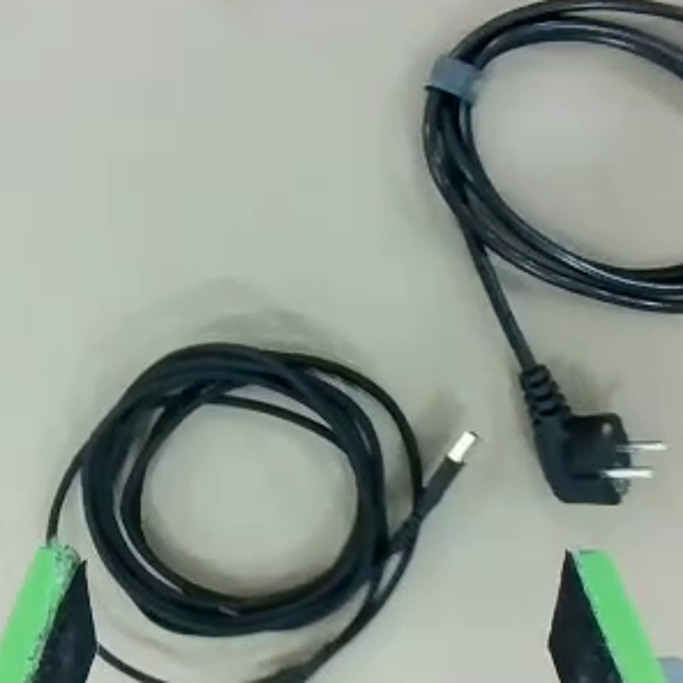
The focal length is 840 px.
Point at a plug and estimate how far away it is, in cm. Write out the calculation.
Position in the image: (587, 464)
Endpoints: (549, 482), (593, 414)
Size in the image = sqrt((593 - 549)^2 + (482 - 414)^2) = 81 px
True size: about 3.2 cm
Depth = focal length * true size / size in the image = 840 * 3.2 / 81 = 33.2 cm
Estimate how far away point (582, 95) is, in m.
0.304
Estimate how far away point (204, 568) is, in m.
0.346
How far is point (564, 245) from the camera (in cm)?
31.6
